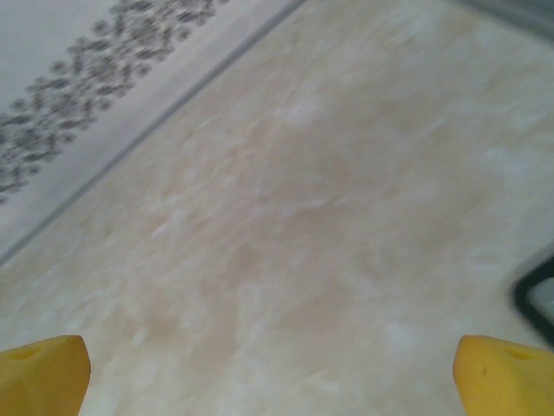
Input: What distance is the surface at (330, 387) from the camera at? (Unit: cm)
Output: Measured from the camera, the surface at (330, 387) is 21.1 cm away.
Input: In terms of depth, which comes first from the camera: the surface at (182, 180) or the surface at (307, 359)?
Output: Comparing the surface at (182, 180) with the surface at (307, 359), the nearer to the camera is the surface at (307, 359).
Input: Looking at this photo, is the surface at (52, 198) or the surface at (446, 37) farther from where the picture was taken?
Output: Ranking the surface at (52, 198) and the surface at (446, 37) by depth, the farther comes out as the surface at (52, 198).
